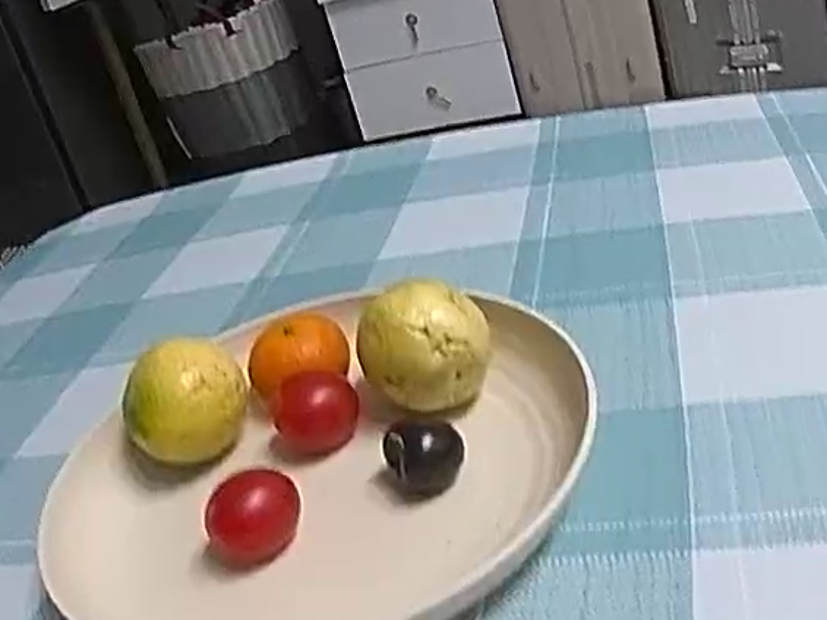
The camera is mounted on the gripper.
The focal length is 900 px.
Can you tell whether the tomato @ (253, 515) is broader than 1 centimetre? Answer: Yes
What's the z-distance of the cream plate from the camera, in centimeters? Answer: 27.6
